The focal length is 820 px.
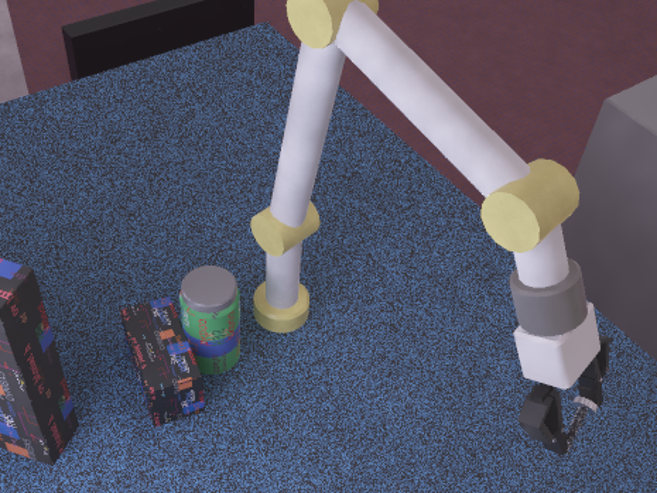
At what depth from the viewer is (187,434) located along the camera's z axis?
0.983 m

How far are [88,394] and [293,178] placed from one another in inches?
14.96

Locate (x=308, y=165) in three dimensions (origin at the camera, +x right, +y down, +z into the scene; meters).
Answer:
(-0.021, -0.087, 0.887)

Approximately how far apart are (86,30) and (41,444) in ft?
5.457

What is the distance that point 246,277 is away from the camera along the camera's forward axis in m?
1.162

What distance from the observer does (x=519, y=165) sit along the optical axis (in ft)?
2.214

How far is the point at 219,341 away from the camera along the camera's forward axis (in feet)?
3.251

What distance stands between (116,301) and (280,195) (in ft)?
1.064

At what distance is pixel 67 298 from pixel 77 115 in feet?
1.312

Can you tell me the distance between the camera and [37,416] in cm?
86.8

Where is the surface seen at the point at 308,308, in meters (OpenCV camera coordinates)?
(-0.027, 0.084, 1.105)

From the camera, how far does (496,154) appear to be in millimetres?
676

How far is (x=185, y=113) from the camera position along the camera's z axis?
1.405 m

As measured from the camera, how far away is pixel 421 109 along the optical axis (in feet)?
2.289

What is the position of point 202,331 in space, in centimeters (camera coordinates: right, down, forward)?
(-14.9, 10.1, 97.3)

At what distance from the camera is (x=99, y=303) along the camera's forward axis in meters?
1.111

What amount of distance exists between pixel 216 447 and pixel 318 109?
0.425 metres
